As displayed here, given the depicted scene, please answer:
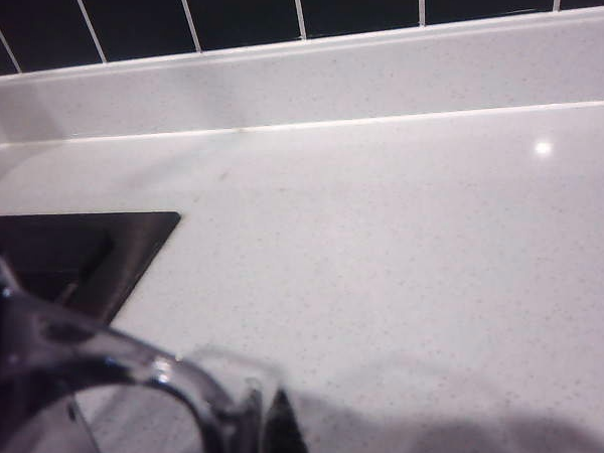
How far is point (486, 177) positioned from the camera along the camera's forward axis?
24.5 cm

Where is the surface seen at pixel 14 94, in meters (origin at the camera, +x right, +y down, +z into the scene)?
(-0.227, -0.105, 0.366)

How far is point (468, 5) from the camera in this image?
27.8 cm

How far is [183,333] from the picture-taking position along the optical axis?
189 millimetres

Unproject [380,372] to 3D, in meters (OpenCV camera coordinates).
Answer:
(0.027, 0.051, 0.159)

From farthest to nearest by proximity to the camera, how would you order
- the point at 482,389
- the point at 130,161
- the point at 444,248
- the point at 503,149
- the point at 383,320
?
the point at 130,161
the point at 503,149
the point at 444,248
the point at 383,320
the point at 482,389

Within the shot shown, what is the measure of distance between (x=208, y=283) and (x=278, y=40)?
18.5cm

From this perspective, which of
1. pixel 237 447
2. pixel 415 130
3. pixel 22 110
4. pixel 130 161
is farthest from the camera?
pixel 22 110

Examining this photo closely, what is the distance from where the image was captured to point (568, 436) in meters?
0.13

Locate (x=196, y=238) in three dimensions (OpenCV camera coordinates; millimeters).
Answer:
(-56, 6, 244)

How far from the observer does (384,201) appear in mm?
243

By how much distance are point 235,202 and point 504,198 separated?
0.15 meters

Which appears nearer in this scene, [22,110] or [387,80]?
[387,80]

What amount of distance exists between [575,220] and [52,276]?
0.25 meters

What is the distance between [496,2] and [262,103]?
0.534 ft

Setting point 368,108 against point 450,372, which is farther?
point 368,108

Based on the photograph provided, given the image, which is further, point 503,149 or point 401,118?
point 401,118

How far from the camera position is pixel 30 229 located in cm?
26.4

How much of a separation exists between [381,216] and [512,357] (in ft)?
0.32

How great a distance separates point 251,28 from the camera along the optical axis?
0.31 metres

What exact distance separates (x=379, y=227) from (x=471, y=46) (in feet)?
0.46

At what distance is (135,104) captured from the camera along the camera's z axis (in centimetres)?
35.0

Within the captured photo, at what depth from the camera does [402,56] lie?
11.45 inches
